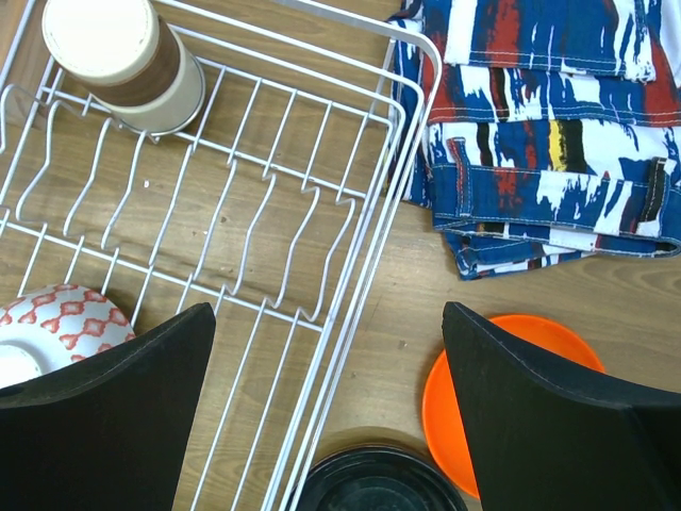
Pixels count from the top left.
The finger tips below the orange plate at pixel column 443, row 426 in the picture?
nope
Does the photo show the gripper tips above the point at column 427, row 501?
yep
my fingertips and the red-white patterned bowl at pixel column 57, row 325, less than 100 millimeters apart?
nope
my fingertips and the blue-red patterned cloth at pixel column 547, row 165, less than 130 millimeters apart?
nope
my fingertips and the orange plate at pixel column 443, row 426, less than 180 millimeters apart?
nope
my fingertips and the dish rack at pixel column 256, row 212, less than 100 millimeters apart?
nope
